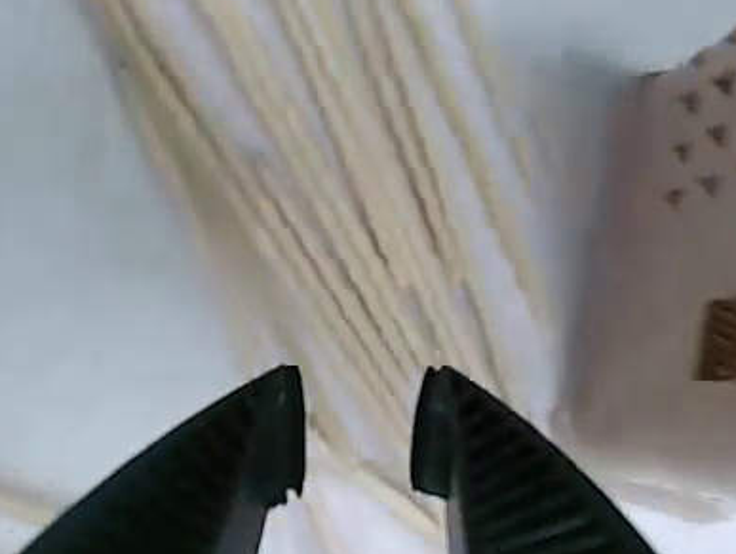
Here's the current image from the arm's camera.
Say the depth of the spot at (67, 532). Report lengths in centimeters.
9.9

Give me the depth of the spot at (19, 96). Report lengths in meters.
0.230

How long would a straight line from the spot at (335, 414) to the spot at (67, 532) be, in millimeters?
149

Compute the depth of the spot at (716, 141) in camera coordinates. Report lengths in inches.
9.4

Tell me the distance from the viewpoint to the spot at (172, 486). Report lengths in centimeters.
10.9

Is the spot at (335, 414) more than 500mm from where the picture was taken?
no

